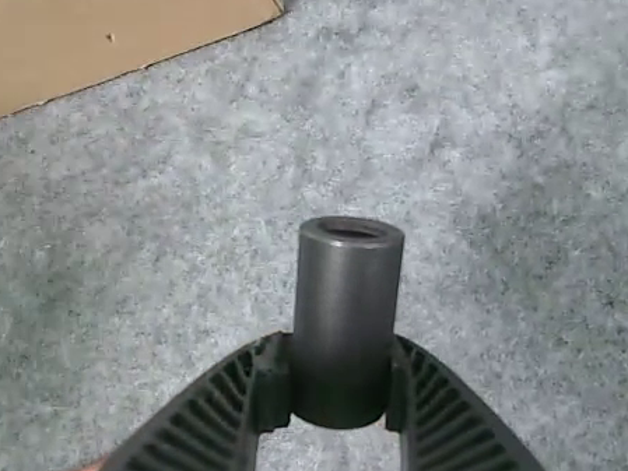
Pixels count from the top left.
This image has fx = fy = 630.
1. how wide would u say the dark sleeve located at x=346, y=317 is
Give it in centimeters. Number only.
1.9
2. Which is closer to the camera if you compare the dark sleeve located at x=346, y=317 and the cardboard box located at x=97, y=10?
dark sleeve
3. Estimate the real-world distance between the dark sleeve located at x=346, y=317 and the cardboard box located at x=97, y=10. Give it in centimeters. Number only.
18.8
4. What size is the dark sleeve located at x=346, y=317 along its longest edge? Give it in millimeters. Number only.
42
